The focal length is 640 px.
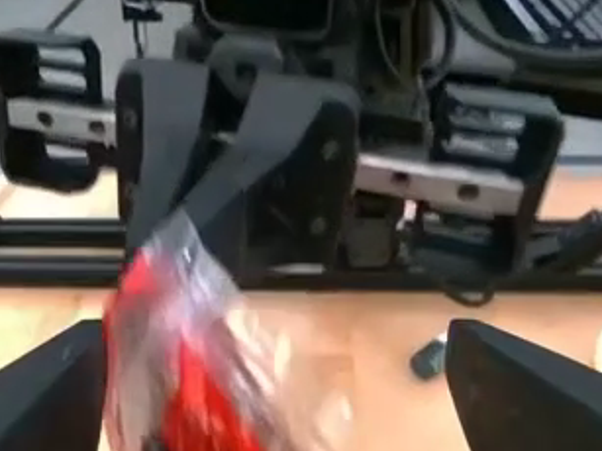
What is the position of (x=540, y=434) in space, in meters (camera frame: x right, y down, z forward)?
(0.030, 0.027, 0.085)

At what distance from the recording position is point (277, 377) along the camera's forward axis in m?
0.105

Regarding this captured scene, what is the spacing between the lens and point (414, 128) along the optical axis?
0.199 meters

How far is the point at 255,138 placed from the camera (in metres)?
0.161

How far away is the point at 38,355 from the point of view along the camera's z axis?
87 mm

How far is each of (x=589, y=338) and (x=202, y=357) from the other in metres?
0.422

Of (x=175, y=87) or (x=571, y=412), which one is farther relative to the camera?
(x=175, y=87)

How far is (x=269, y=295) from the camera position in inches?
19.26

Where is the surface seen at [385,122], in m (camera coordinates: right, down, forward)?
(0.025, -0.031, 0.198)

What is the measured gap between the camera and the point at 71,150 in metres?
0.219

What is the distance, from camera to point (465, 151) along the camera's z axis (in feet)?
0.647

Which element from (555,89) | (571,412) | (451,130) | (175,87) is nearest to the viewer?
(571,412)

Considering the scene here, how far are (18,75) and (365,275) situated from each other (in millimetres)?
329

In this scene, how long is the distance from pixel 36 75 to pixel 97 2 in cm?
398.4

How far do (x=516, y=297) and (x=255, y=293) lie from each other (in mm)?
194

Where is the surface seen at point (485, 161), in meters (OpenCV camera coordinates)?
(0.054, -0.019, 0.198)

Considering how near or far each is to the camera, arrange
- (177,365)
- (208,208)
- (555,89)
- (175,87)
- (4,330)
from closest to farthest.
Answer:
(177,365) < (208,208) < (175,87) < (4,330) < (555,89)

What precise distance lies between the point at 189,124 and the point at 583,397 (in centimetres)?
11.4

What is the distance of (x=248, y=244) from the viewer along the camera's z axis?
6.42 inches

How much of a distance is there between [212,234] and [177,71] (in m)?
0.059

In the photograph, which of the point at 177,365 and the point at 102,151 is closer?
the point at 177,365

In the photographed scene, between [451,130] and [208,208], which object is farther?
[451,130]

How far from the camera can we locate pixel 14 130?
0.212 m
